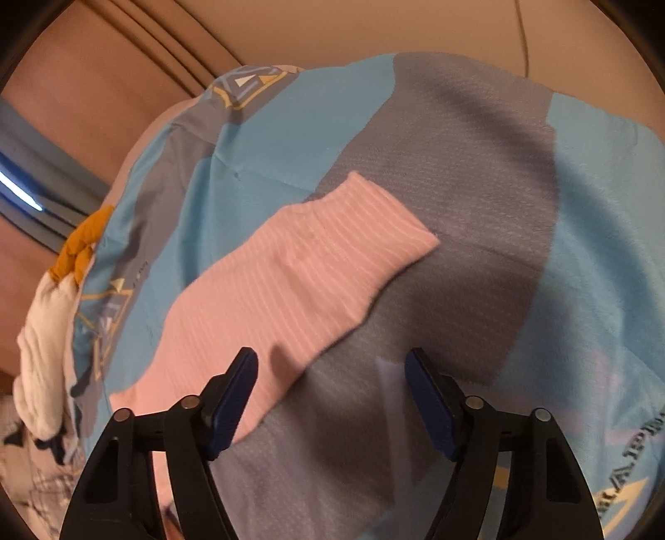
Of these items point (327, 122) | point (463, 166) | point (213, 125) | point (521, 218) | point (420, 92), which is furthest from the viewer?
point (213, 125)

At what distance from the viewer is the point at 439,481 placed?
0.270 ft

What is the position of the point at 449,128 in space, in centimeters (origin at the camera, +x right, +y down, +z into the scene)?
(7.8, -10.5, 13.5)

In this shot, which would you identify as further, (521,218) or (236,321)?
(236,321)

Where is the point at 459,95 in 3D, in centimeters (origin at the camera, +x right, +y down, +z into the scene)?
(9.1, -13.6, 12.9)

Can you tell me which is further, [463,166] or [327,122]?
[327,122]

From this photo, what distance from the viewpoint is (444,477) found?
82mm

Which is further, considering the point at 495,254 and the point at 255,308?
the point at 255,308

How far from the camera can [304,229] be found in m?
0.157

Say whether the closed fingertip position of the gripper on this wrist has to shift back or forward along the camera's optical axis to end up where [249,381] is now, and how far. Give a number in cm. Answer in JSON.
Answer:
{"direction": "back", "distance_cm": 3.0}

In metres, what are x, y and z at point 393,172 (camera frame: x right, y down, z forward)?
(0.039, -0.074, 0.152)

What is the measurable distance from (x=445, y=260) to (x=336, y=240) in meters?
0.061

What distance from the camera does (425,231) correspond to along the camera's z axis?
0.418 feet

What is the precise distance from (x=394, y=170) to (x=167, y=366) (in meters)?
0.236

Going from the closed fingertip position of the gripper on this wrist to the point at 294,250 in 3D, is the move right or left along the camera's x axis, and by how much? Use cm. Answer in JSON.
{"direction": "left", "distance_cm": 2.4}

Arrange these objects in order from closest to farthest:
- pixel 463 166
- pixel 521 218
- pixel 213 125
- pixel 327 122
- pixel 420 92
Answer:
pixel 521 218 → pixel 463 166 → pixel 420 92 → pixel 327 122 → pixel 213 125

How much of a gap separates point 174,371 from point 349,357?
0.152 metres

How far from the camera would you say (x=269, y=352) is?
145mm

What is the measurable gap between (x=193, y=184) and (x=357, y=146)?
8.64 inches

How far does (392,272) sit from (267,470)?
13.7 cm

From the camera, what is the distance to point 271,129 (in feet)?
0.863

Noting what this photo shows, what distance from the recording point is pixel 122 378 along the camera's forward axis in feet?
0.861

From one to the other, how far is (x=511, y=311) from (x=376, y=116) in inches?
7.13

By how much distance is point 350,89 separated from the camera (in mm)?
224

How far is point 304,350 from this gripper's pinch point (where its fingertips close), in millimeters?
18

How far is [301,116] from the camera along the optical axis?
0.247 metres

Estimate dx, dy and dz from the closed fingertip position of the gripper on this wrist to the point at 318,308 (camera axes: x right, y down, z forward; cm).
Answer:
(-0.8, -2.4, 1.0)
